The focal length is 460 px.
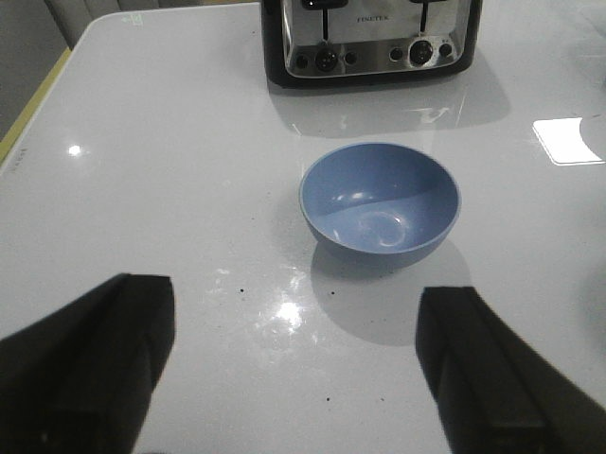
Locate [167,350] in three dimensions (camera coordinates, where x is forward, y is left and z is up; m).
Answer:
(0.103, 0.030, -0.032)

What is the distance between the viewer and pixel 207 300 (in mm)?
395

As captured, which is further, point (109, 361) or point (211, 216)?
point (211, 216)

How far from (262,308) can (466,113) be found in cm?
34.1

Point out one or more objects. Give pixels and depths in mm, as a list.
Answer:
- blue bowl [379,199]: 453 mm

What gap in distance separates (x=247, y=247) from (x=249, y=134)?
17.2 cm

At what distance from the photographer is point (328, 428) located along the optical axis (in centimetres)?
31.7

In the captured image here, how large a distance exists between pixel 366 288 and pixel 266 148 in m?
0.219

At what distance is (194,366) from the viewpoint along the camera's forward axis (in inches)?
13.96

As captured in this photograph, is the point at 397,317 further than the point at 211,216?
No

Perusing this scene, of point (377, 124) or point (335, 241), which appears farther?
point (377, 124)

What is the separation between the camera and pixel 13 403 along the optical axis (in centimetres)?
6.7

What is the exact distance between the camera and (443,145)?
51.5 cm

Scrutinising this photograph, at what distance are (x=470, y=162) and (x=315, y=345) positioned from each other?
26.3cm

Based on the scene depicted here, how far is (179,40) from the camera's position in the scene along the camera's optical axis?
2.395 ft

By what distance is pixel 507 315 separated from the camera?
36.7cm

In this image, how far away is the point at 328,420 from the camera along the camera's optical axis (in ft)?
1.053

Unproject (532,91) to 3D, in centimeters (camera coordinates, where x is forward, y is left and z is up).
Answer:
(57.2, -27.9, 14.0)
